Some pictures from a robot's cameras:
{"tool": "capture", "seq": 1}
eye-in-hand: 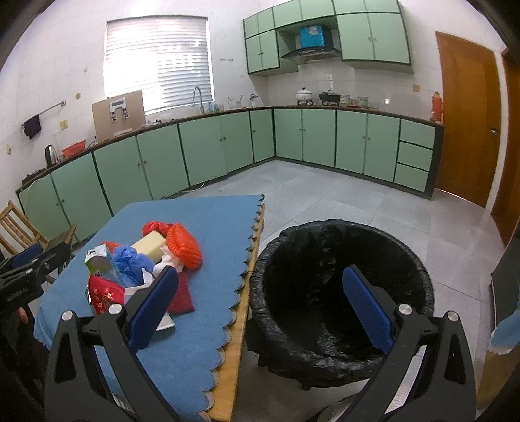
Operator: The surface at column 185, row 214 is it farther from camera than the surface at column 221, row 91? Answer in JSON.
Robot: {"estimate": false}
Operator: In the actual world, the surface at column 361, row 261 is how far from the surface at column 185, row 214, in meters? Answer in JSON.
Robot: {"estimate_m": 0.50}
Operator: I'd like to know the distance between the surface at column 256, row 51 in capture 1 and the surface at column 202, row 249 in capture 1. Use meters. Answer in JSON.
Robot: {"estimate_m": 2.99}
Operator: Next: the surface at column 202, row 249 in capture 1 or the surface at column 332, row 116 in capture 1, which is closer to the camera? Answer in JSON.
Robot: {"estimate": "surface at column 202, row 249 in capture 1"}
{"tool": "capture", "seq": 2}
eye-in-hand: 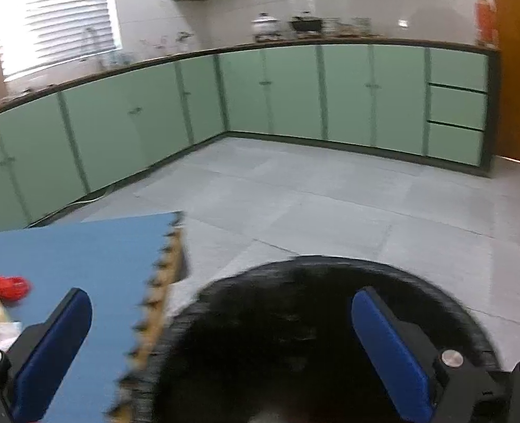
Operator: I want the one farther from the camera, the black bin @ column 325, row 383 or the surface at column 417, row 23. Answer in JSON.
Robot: {"estimate": "surface at column 417, row 23"}
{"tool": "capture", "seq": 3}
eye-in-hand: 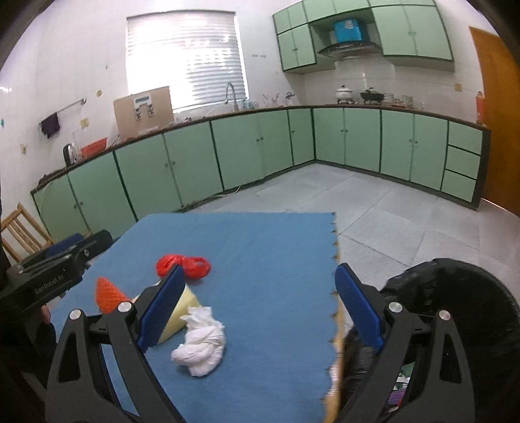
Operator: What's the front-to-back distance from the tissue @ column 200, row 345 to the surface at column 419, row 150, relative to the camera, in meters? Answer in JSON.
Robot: {"estimate_m": 1.18}
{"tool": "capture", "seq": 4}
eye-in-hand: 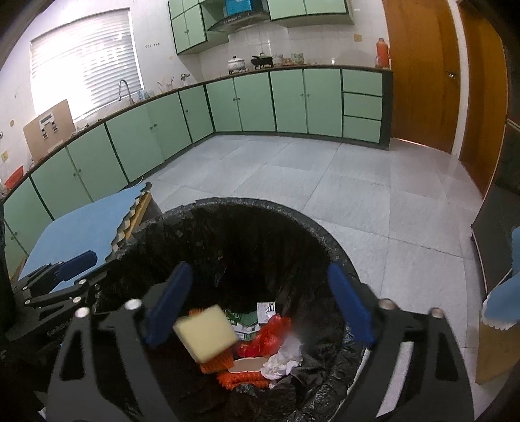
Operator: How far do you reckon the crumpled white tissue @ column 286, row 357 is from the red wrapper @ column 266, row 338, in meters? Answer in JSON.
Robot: {"estimate_m": 0.05}
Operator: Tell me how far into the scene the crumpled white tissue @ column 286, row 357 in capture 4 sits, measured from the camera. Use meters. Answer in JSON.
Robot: {"estimate_m": 0.26}
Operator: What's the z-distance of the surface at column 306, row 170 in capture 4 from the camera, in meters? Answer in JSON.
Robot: {"estimate_m": 1.40}
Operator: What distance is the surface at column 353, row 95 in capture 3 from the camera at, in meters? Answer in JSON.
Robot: {"estimate_m": 2.04}
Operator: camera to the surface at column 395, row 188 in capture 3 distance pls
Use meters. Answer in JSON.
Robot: {"estimate_m": 1.60}
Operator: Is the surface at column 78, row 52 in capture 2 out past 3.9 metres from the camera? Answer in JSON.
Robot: {"estimate": false}
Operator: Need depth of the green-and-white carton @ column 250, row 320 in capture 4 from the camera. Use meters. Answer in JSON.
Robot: {"estimate_m": 0.36}
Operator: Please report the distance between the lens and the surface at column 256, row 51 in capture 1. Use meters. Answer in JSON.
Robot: {"estimate_m": 2.19}
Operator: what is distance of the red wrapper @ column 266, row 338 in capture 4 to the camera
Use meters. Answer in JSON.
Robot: {"estimate_m": 0.29}
